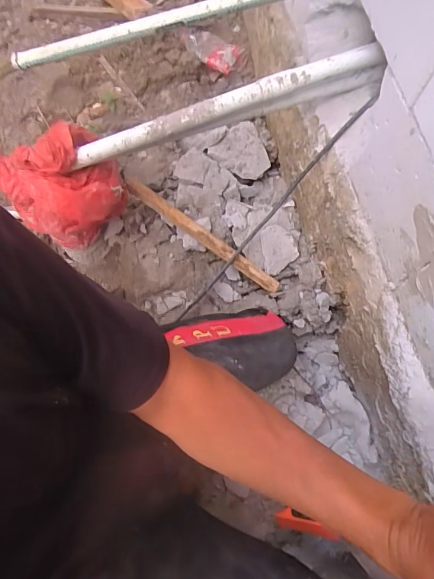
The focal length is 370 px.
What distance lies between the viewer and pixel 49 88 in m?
1.02

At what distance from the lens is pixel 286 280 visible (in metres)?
0.84

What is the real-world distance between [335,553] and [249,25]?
127.3 cm

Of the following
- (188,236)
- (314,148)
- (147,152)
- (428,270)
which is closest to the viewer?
(428,270)

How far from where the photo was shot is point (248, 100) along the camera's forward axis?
618 millimetres

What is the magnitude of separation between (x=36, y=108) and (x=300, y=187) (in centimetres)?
70.1

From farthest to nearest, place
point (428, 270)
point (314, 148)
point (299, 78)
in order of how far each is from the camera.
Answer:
point (314, 148) → point (299, 78) → point (428, 270)

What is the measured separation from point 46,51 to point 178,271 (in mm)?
453

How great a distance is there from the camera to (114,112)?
1007 millimetres

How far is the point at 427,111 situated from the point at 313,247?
420 millimetres

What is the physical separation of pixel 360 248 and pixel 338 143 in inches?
8.01

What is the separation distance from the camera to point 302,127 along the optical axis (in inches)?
30.36

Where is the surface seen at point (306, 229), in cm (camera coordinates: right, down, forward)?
(20.1, -13.6, 83.6)

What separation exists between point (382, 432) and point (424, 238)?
1.243ft

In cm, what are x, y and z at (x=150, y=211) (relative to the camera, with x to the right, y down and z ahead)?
(-15.1, -17.6, 83.7)

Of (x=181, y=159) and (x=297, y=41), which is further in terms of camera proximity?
(x=181, y=159)

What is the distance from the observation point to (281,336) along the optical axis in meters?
0.66

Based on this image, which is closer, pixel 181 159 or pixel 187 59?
pixel 181 159

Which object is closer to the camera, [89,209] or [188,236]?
[89,209]

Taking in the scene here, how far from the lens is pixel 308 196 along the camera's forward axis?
0.81 metres

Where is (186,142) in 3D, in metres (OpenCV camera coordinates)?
(-0.076, -0.368, 0.926)

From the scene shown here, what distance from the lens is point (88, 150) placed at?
2.060ft

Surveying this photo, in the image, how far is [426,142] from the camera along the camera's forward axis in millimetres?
440
